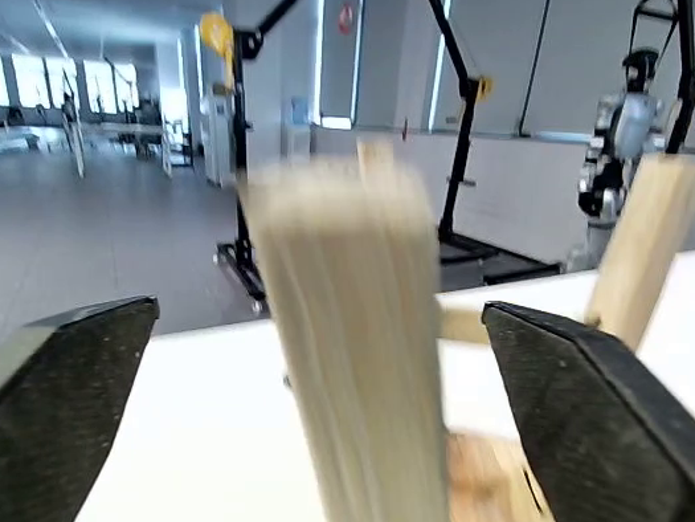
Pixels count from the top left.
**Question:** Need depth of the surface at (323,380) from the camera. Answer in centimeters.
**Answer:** 9.4 centimeters from the camera.

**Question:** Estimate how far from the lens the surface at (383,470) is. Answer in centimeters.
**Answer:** 9.9 centimeters.

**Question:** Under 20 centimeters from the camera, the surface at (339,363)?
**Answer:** yes

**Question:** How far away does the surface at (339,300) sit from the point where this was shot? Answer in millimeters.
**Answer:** 83 millimeters from the camera.

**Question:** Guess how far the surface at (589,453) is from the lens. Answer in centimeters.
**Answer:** Roughly 6.1 centimeters from the viewpoint.

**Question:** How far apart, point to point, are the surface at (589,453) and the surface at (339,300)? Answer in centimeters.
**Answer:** Roughly 4.8 centimeters.

